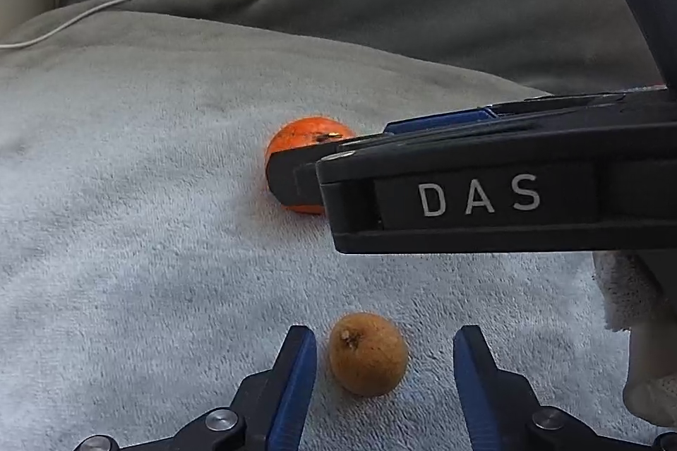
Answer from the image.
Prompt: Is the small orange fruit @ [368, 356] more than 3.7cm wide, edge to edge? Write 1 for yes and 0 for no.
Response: 0

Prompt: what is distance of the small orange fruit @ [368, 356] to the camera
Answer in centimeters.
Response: 12.7

